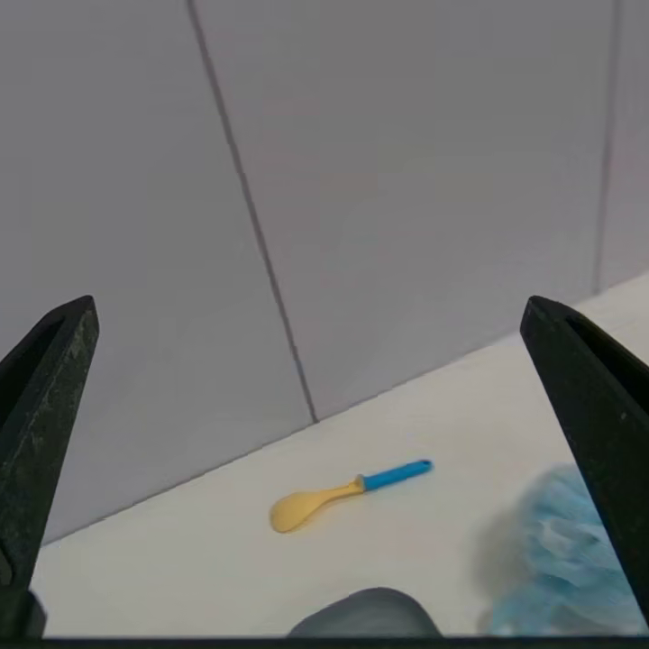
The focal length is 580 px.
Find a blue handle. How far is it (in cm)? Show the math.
Pixel: (412, 470)
Opposite edges: (362, 484), (432, 465)
Apparent size = sqrt((432 - 362)**2 + (484 - 465)**2) = 73 px
Physical size ~ 7.5 cm
Distance from the camera = focal length * physical size / apparent size = 580 * 7.5 / 73 = 59.6 cm
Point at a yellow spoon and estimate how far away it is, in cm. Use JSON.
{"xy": [292, 510], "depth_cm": 60.2}
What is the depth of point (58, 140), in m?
0.451
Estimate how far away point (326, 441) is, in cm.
67.7
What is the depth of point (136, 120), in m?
0.461
